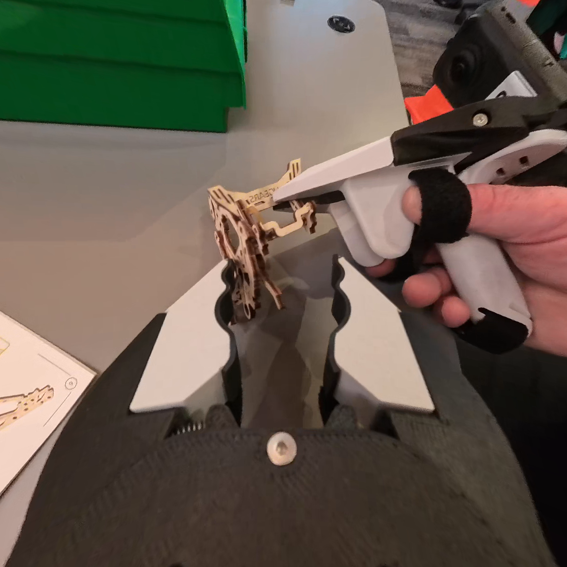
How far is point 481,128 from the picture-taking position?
10.4 cm

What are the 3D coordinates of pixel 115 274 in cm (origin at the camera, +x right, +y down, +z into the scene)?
(-11.2, -0.6, 15.9)

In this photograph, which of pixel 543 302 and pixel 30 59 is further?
pixel 30 59

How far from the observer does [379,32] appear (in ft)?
0.98

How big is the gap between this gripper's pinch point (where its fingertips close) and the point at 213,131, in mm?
145

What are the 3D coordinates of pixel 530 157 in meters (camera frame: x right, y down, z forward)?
(0.130, -0.066, 0.125)

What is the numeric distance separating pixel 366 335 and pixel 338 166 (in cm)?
8.9

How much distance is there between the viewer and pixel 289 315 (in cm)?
16.3

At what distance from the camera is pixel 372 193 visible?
0.13m

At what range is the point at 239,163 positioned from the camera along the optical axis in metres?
0.20

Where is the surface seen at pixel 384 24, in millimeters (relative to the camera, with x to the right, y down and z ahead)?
(131, -336, 308)

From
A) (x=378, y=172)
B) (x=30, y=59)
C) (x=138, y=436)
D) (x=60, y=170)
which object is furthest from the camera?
(x=60, y=170)

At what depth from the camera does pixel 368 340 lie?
0.08m

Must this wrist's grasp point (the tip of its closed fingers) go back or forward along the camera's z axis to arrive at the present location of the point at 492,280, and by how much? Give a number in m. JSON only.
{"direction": "back", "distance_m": 0.019}

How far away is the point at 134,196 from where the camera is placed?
0.592 feet

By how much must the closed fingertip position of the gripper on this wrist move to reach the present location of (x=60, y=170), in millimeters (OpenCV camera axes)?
(-169, -70, 29)

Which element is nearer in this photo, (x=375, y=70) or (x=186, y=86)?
(x=186, y=86)

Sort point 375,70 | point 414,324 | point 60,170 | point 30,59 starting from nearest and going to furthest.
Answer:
point 414,324 → point 30,59 → point 60,170 → point 375,70

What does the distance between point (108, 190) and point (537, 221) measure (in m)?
0.26

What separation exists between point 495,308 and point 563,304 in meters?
0.03

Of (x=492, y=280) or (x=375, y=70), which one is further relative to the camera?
(x=375, y=70)

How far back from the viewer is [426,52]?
5.198 feet

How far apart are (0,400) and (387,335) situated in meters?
0.20

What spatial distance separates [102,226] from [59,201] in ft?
0.12

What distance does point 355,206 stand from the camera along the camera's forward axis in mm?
128

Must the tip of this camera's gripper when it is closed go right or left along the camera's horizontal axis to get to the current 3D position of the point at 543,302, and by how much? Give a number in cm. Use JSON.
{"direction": "right", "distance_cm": 14.2}

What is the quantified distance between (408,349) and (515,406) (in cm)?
16.7
